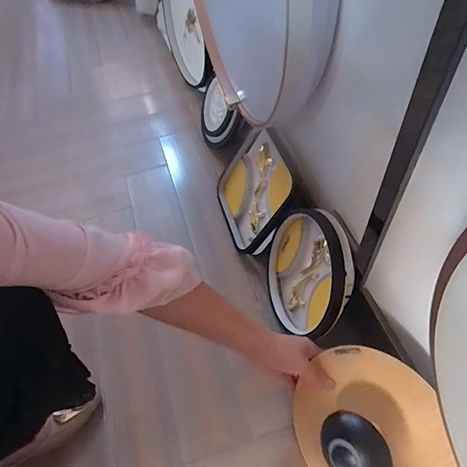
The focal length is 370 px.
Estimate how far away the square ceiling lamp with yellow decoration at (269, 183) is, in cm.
70.7
